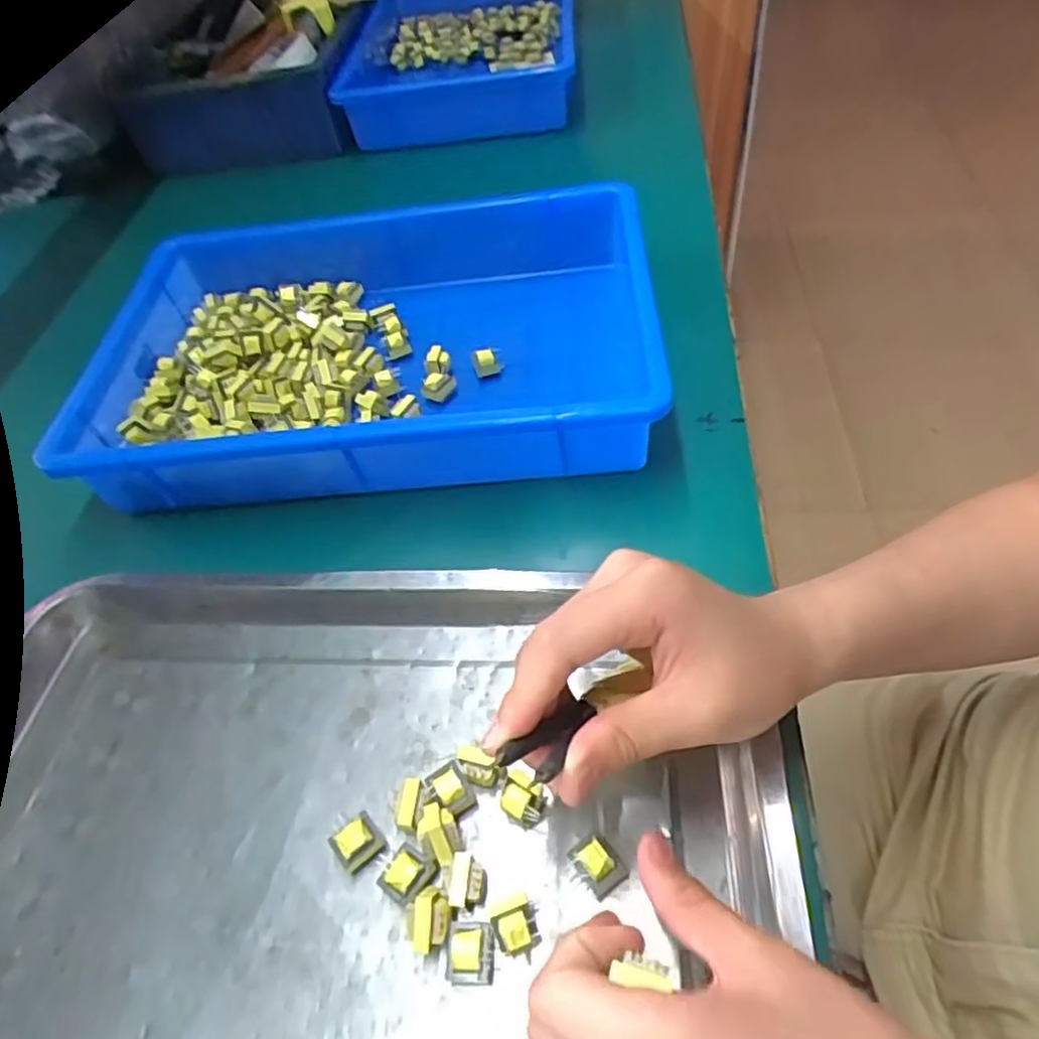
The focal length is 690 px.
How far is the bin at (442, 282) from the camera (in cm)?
47.5
